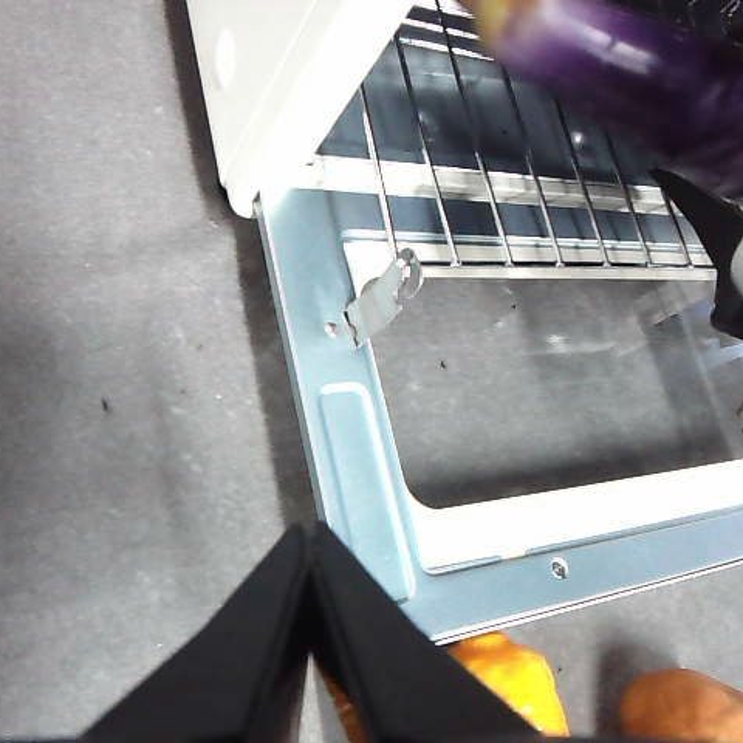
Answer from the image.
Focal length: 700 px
claw alignment to the eggplant at (671, 79):
Right by 4.7 in, then up by 3.2 in.
end effector advance needed to reach the eggplant at (671, 79):
6.0 in.
